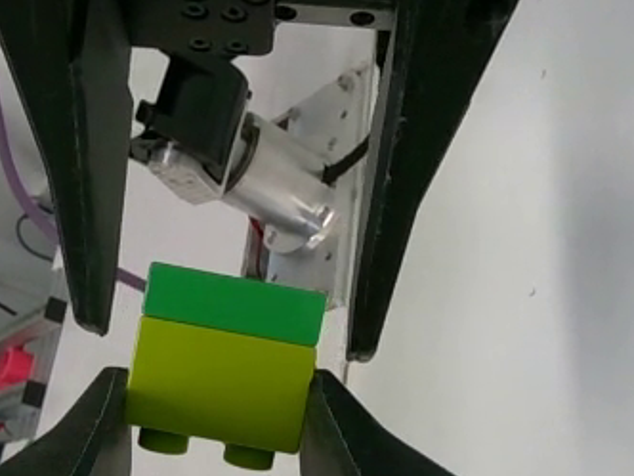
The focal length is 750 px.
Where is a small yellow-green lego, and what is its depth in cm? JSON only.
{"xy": [224, 362], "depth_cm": 13.2}
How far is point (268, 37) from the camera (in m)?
0.19
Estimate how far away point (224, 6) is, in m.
0.18
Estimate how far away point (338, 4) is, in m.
0.18
